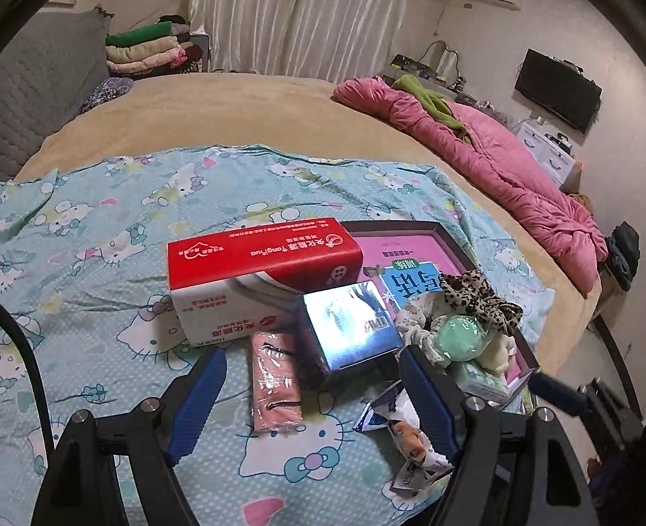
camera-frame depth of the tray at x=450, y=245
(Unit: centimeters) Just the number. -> 43.1
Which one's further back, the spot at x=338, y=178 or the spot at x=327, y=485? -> spot at x=338, y=178
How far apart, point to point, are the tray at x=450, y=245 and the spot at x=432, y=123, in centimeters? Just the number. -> 70.2
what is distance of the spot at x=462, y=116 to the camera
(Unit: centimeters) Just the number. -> 97.4
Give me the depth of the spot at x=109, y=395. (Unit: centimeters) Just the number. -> 16.4
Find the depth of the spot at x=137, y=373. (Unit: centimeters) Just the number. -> 19.3
